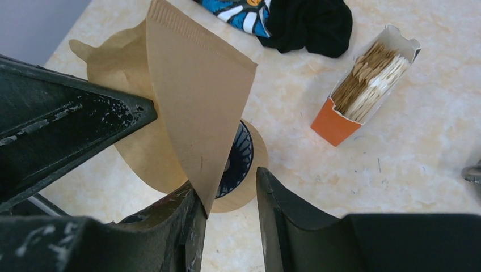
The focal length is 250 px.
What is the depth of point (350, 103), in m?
0.350
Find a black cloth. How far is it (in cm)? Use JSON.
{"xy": [309, 24], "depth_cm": 43.9}
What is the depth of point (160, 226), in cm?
6.3
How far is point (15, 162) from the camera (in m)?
0.105
